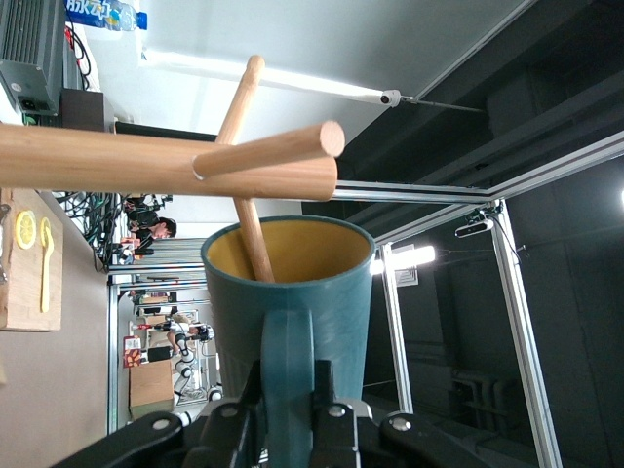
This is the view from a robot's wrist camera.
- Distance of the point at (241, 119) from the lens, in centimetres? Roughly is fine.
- 18 cm.
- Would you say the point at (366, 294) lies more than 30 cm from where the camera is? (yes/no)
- No.
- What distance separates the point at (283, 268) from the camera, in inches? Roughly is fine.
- 8 in.
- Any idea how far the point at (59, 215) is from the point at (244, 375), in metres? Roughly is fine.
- 0.95 m.
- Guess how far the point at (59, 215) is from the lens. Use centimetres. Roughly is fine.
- 90 cm.
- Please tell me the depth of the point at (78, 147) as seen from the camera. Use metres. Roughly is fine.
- 0.14 m.
